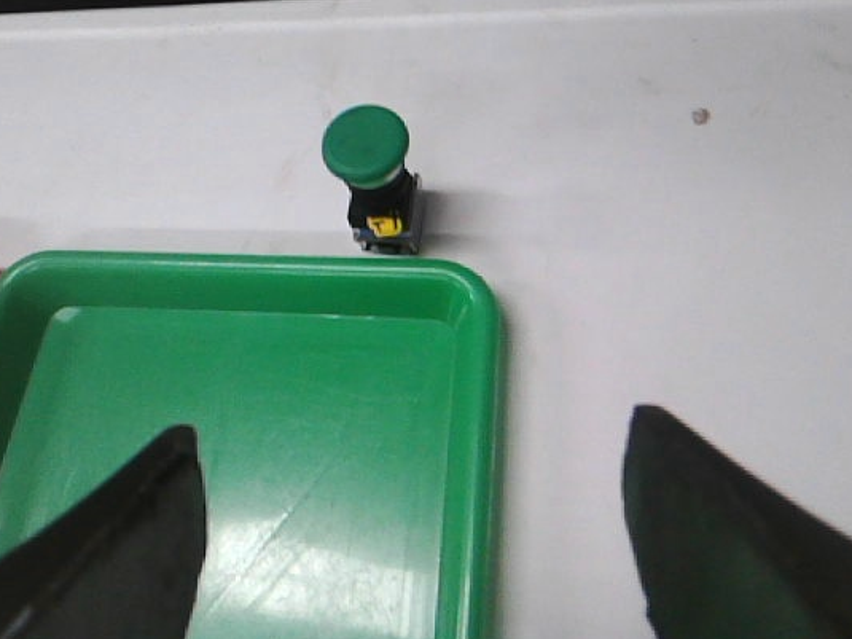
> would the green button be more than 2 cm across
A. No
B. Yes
B
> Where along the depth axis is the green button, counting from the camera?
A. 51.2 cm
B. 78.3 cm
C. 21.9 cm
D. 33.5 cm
D
